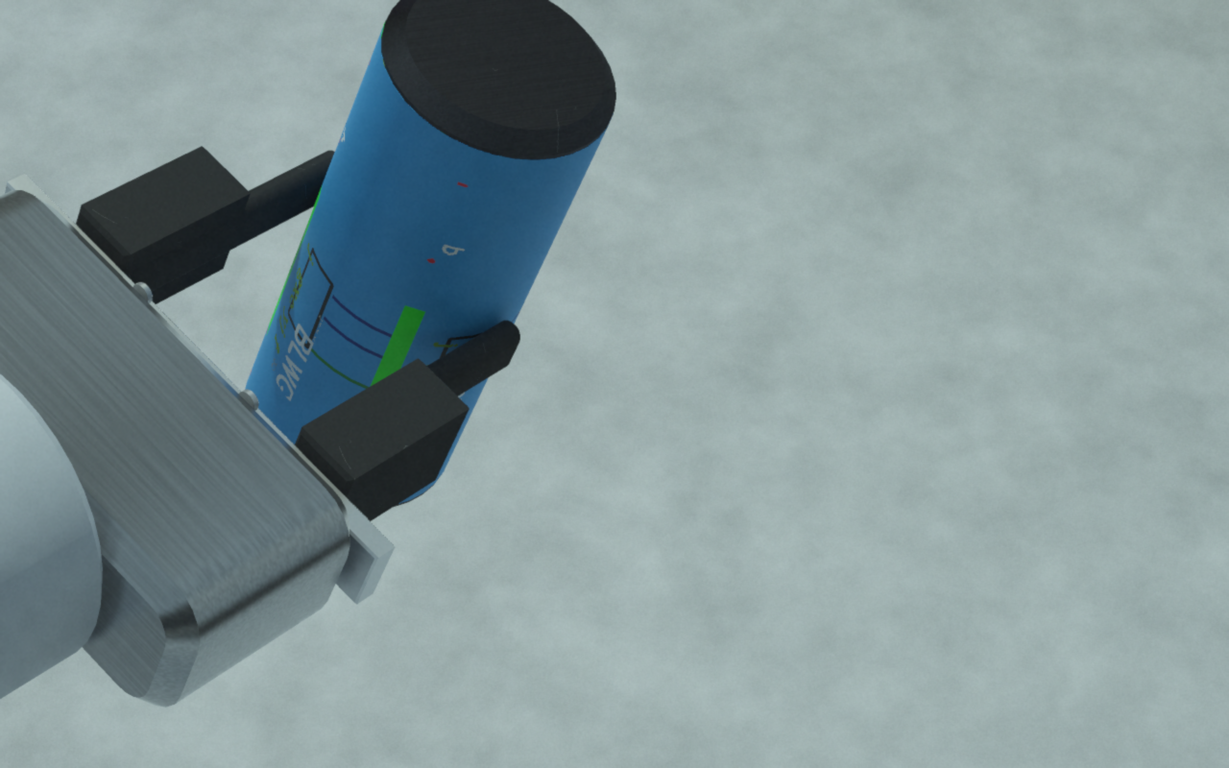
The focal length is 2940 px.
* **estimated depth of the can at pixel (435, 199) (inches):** 25
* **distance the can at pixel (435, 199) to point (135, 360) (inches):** 3
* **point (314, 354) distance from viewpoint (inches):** 27
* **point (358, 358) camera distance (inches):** 26
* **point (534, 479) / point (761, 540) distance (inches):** 5
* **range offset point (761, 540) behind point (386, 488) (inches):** 38
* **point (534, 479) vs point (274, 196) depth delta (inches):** 38
